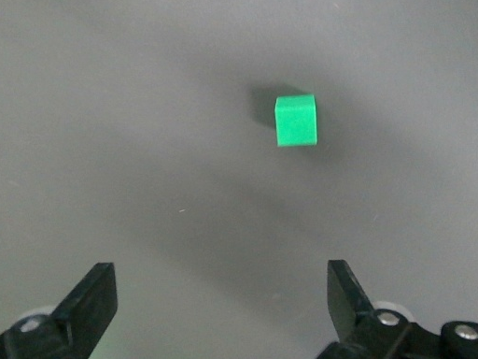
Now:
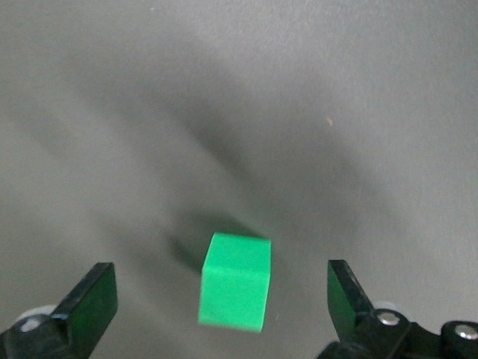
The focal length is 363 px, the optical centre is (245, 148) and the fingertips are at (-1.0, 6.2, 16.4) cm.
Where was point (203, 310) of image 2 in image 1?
[280, 138]
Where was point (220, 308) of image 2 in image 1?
[289, 135]
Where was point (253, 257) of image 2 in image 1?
[303, 102]
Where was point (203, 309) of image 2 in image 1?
[280, 137]
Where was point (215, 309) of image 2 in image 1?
[286, 136]
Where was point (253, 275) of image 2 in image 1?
[304, 107]
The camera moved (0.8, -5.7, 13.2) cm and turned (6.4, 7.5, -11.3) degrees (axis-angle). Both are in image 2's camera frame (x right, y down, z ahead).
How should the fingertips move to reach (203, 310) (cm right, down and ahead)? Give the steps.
In image 1: (280, 138)
Lens distortion: small
Without the rotation = (280, 138) rotated by (-6.4, -7.5, 11.3) degrees = (230, 181)
Parallax in y = 181 − 310 = -129 px
Pixels from centre = 181 − 148 = 33 px
Depth = (focal length × move down − pixels from centre × move ahead) / parallax = (363 × (-5.7) − 33 × 13.2) / (-129) = (-2069.1 − 435.6) / (-129) = -2504.7 / (-129) = 19.4 cm
Right of the camera = (x − centre x) × depth / focal length = (203 − 245) × 19.4 / 363 = -2.2 cm
Down from the camera = (y − centre y) × depth / focal length = (310 − 148) × 19.4 / 363 = 8.7 cm
From the fingertips = (right, down, depth) − fingertips = (-2.2, 8.7, 19.4) − (-1.0, 6.2, 16.4) = (-1.2, 2.5, 3.0) cm
Would closing now pinch that exact spot? no
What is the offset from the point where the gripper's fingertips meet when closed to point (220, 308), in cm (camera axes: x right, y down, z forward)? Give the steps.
In image 1: (289, 135)
Lens distortion: small
Without the rotation = (289, 135) rotated by (-6.4, -7.5, 11.3) degrees = (239, 180)
Parallax in y = 180 − 308 = -128 px
Pixels from centre = 180 − 148 = 32 px
Depth = (focal length × move down − pixels from centre × move ahead) / parallax = (363 × (-5.7) − 32 × 13.2) / (-128) = (-2069.1 − 422.4) / (-128) = -2491.5 / (-128) = 19.5 cm
Right of the camera = (x − centre x) × depth / focal length = (220 − 245) × 19.5 / 363 = -1.3 cm
Down from the camera = (y − centre y) × depth / focal length = (308 − 148) × 19.5 / 363 = 8.6 cm
From the fingertips = (right, down, depth) − fingertips = (-1.3, 8.6, 19.5) − (-1.0, 6.2, 16.4) = (-0.3, 2.4, 3.1) cm
Would closing now pinch that exact spot? no
